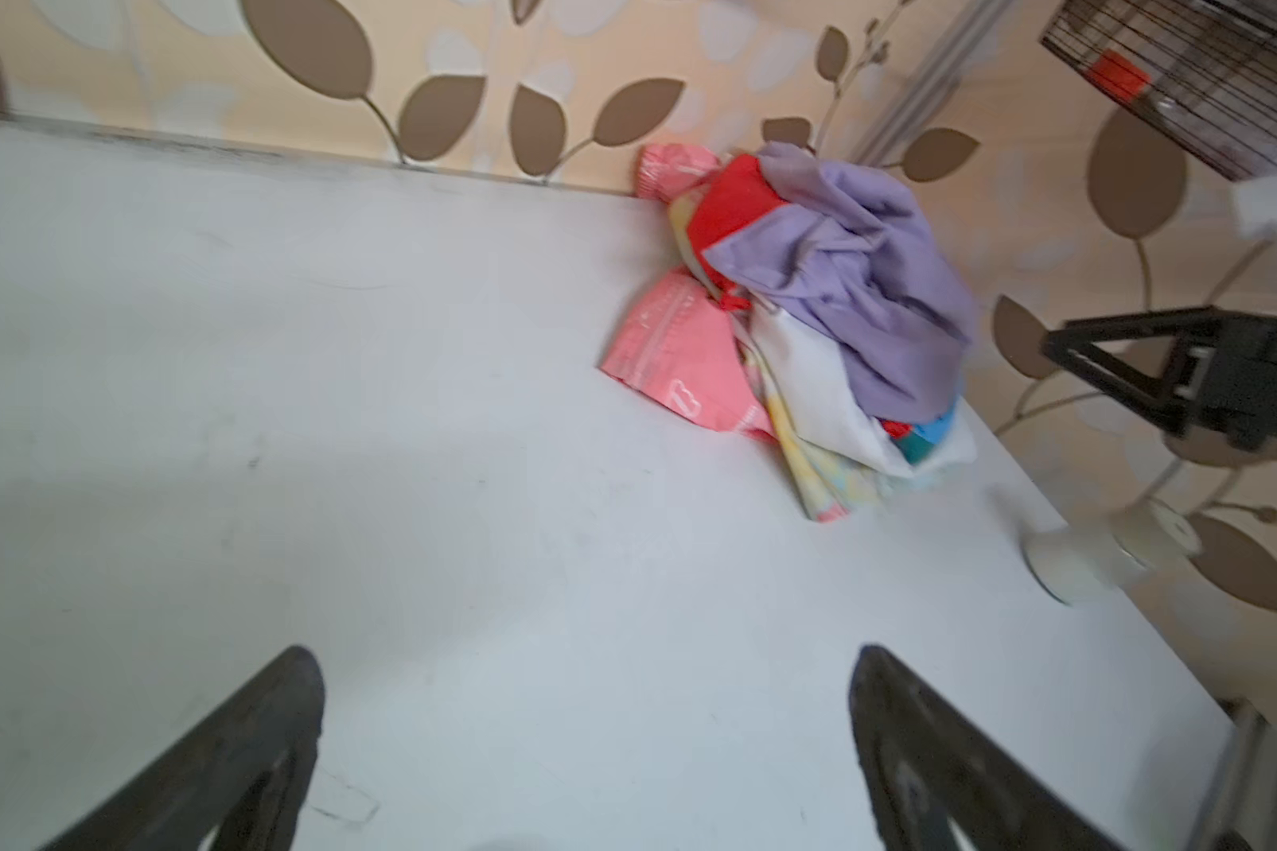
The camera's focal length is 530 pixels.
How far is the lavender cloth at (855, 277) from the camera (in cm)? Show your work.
Physical span ≈ 14.8 cm
Edge pixels: (810, 325), (920, 210)
Apparent span = sqrt((920 - 810)^2 + (325 - 210)^2) = 159 px
Depth = focal length * physical span / apparent span = 530 * 14.8 / 159 = 49.3 cm
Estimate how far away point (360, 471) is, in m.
0.317
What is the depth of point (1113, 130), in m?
0.609
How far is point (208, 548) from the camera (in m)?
0.262
